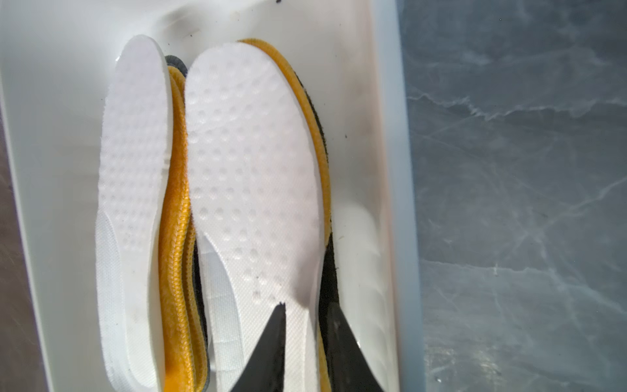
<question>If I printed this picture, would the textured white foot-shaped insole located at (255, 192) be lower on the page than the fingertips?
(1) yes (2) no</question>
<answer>2</answer>
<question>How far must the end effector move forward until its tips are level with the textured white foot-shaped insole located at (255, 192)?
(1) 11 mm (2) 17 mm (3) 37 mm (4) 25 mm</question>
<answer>3</answer>
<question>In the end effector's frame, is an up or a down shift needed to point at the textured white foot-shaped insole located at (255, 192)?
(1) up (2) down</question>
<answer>1</answer>
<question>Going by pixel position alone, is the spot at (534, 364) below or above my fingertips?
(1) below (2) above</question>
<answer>1</answer>
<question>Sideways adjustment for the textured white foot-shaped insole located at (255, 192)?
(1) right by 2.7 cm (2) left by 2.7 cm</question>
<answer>2</answer>
